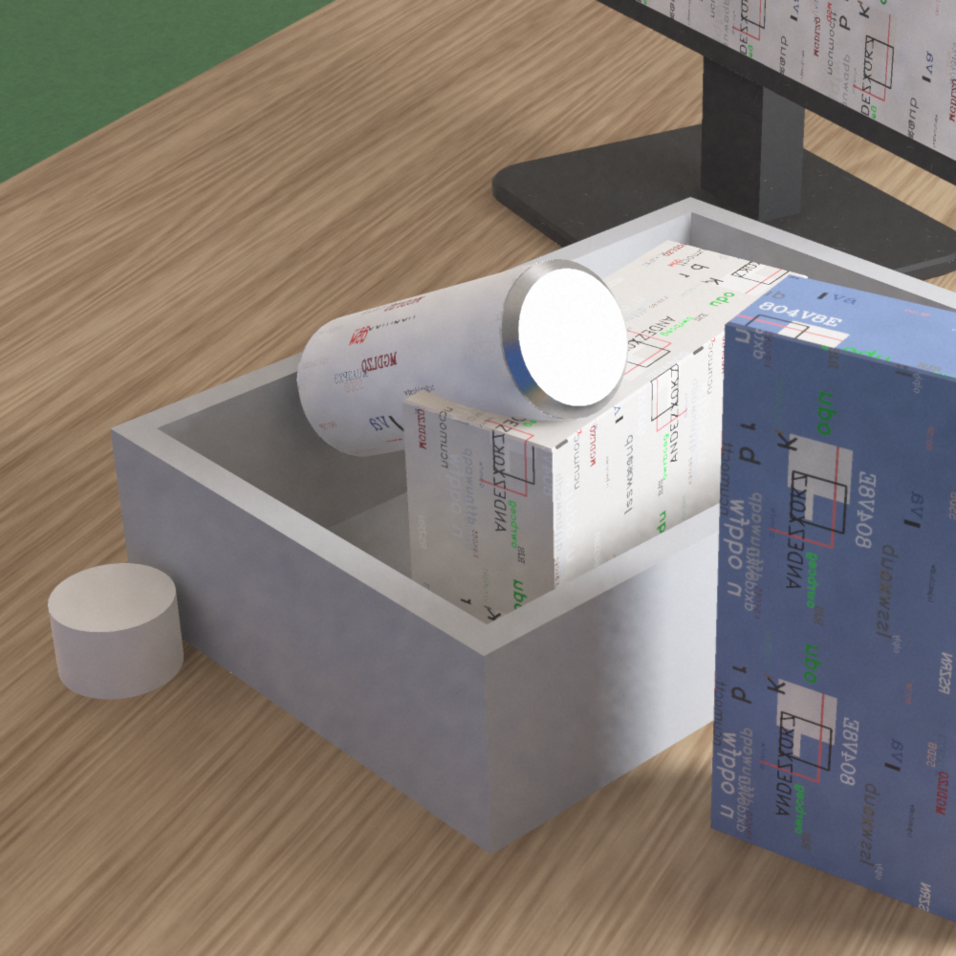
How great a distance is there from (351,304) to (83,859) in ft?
1.35

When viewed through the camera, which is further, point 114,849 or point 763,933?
point 114,849

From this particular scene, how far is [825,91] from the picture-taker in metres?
0.97

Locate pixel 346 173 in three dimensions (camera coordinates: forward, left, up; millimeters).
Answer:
(1169, 72, 168)

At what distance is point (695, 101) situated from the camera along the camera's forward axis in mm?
1251

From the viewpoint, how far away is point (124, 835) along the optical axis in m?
0.68

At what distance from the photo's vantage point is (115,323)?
1010 mm

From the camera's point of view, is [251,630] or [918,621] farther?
[251,630]

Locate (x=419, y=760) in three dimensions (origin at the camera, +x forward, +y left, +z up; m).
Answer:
(0.676, 0.019, -0.090)

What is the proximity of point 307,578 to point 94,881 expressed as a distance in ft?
0.38

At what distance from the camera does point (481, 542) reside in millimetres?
719

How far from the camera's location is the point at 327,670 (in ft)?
2.30

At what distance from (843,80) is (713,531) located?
343 millimetres

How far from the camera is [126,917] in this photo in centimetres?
64.3

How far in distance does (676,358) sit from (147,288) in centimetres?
38.9

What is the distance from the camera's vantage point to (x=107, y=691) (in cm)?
74.0

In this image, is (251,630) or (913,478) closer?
(913,478)
